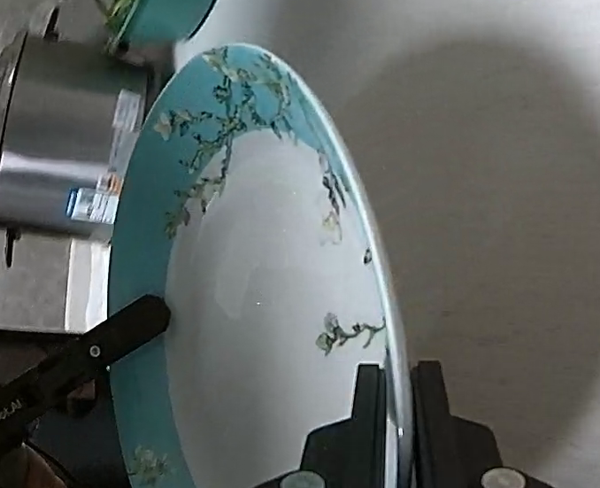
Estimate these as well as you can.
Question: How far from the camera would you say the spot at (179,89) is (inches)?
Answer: The camera is 8.1 inches from the spot at (179,89).

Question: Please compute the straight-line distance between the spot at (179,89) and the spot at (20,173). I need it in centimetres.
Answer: Roughly 38.5 centimetres in a straight line.

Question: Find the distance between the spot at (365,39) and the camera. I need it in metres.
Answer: 0.299 metres.

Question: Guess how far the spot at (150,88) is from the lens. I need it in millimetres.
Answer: Around 580 millimetres.

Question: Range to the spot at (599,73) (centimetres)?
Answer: Depth: 17.1 centimetres.

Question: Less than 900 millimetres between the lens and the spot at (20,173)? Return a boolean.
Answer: true

